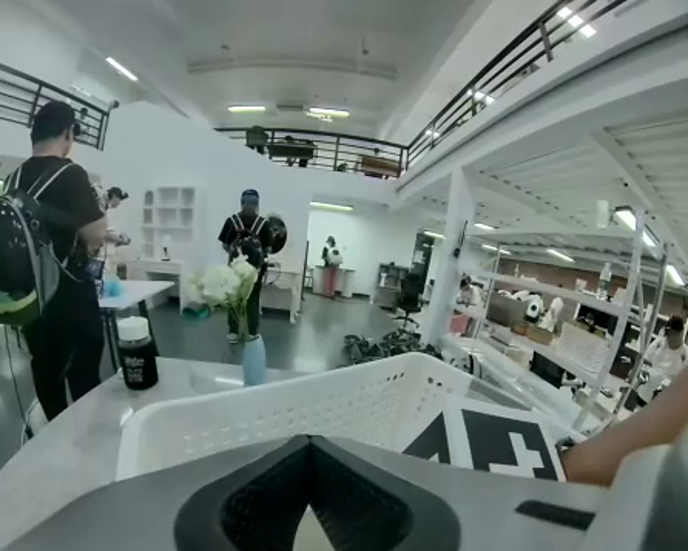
**Question:** Tell me the distance from the viewpoint to the spot at pixel (424,144). Round it.
**Answer:** Approximately 4.3 meters

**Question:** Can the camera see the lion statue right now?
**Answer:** No

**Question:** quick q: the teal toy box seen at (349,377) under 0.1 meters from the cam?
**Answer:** Teal toy box not visible

**Question:** I need to know which of the spot at pixel (411,255) and the basket seen at (275,415) is farther from the camera.
**Answer:** The spot at pixel (411,255)

